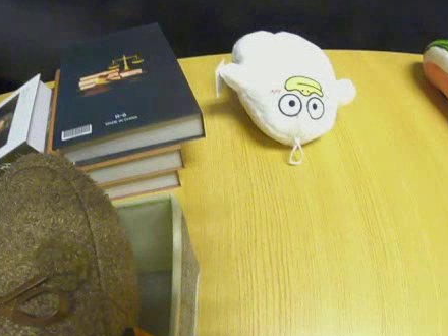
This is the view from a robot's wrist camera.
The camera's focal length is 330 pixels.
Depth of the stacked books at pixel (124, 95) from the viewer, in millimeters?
384 mm

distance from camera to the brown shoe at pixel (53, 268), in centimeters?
11.3 cm

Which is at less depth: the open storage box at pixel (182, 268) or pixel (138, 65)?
the open storage box at pixel (182, 268)

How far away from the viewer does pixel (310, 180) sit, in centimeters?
43.9 cm

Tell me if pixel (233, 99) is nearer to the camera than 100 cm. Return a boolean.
true

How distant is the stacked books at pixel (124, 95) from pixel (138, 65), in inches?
3.0 in

